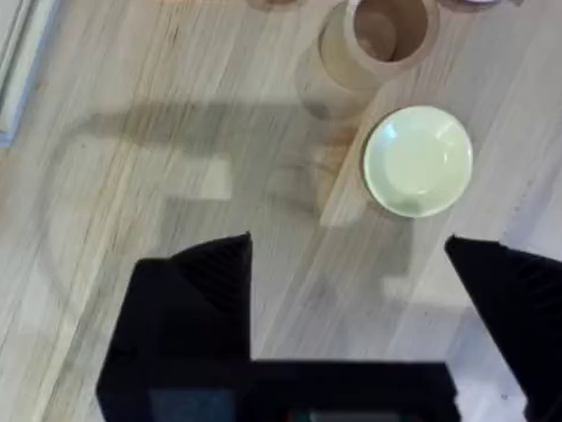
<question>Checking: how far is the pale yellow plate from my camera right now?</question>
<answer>Somewhere near 31.3 cm.</answer>
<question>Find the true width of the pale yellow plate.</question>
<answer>It measures about 7.9 cm.</answer>
